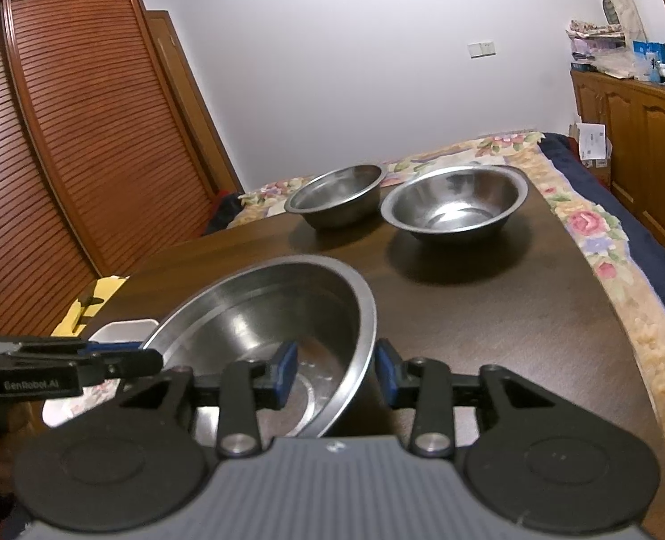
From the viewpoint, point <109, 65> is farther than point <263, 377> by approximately 80 cm.
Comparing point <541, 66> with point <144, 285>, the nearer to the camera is point <144, 285>.
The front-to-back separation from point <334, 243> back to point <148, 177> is 77 cm.
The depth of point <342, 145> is 218 cm.
